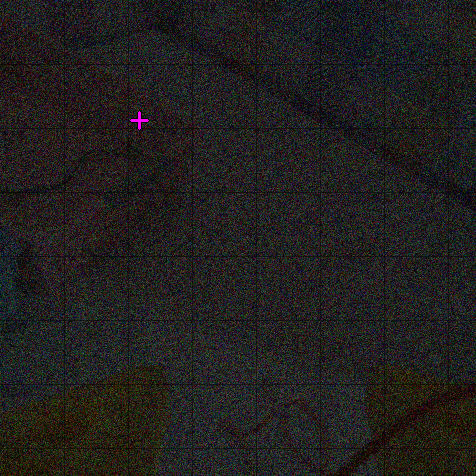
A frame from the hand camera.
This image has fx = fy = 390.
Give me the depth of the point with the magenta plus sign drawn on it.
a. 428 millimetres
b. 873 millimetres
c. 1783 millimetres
a
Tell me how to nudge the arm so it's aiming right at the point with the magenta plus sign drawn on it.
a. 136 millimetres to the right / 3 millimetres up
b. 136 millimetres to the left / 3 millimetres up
b
